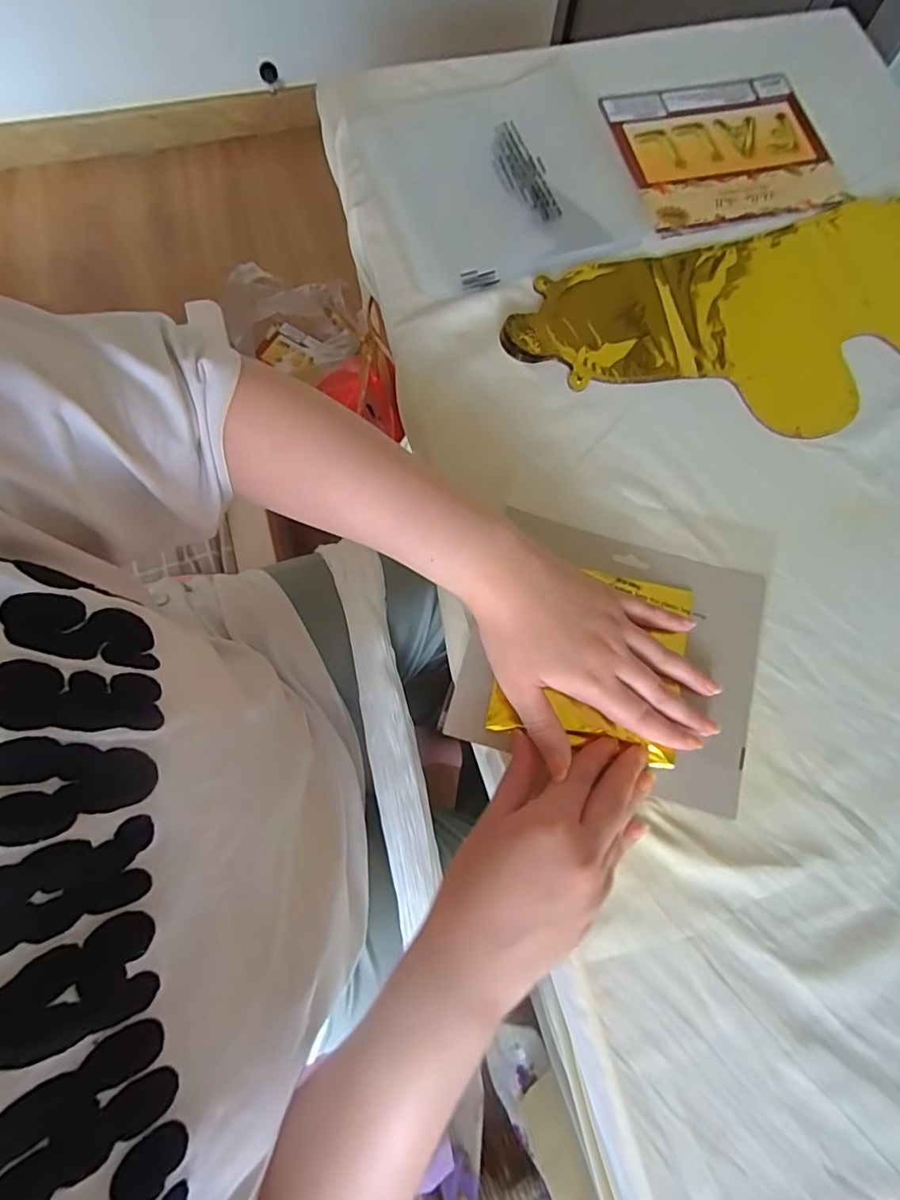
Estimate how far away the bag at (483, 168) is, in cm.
47.0
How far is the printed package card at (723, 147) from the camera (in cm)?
48.9
